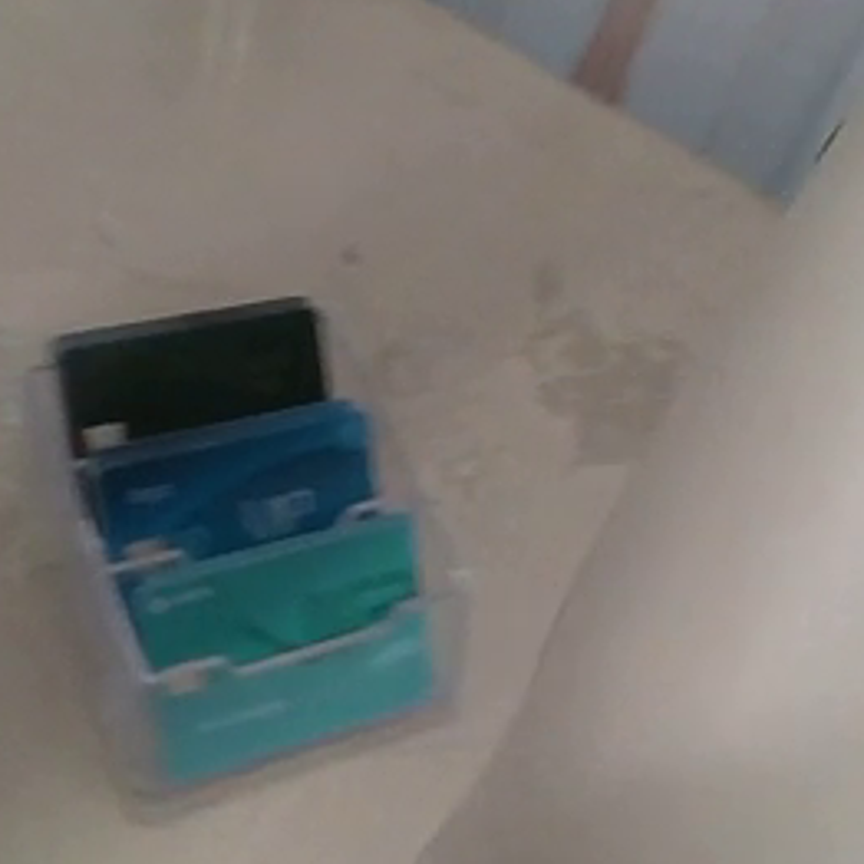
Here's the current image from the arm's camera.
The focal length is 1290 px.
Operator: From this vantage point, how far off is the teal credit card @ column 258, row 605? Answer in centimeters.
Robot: roughly 36.0 centimeters
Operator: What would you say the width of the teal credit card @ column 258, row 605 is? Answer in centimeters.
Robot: roughly 3.1 centimeters
